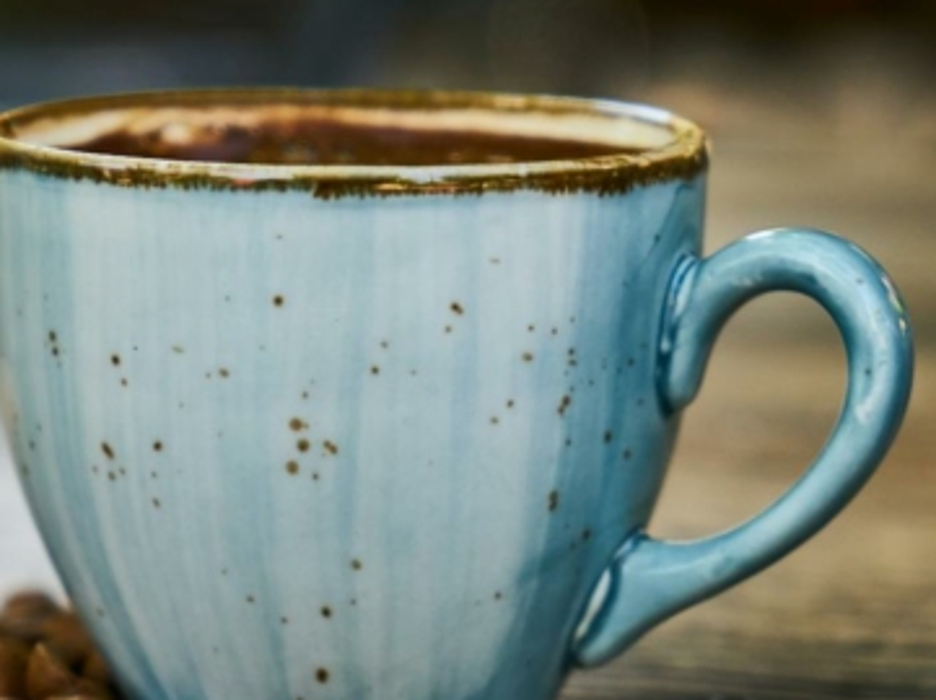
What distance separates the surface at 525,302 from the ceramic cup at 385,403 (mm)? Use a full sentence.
Between the surface at 525,302 and the ceramic cup at 385,403, the distance is 16 millimetres.

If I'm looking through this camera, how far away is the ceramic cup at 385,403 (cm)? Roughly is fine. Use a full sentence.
Along the camera's viewing axis, the ceramic cup at 385,403 is 30 centimetres out.

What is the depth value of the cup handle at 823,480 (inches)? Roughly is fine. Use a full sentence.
Measured from the camera, the cup handle at 823,480 is 12 inches away.

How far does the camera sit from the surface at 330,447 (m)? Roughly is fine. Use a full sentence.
In camera coordinates, the surface at 330,447 has a depth of 0.30 metres.

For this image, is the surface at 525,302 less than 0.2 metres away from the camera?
no

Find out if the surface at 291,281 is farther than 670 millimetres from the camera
no

